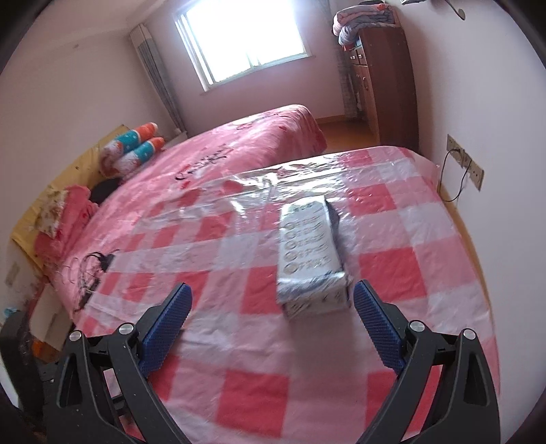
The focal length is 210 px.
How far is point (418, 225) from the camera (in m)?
0.186
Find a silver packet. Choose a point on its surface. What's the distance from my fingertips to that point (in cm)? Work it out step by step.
Where the fingertips would meet: pixel (276, 284), depth: about 12.9 cm
Silver packet: pixel (312, 253), depth: about 17.4 cm
Ahead = object depth - fingertip depth = 17.4 - 12.9 = 4.5 cm
Right of the fingertips: about 3.1 cm
Down from the fingertips: about -1.4 cm
Straight-line distance = sqrt(ahead^2 + right^2 + down^2) = sqrt(4.5^2 + 3.1^2 + (-1.4)^2) = 5.6 cm
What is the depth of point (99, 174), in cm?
163.9
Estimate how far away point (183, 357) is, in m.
0.165
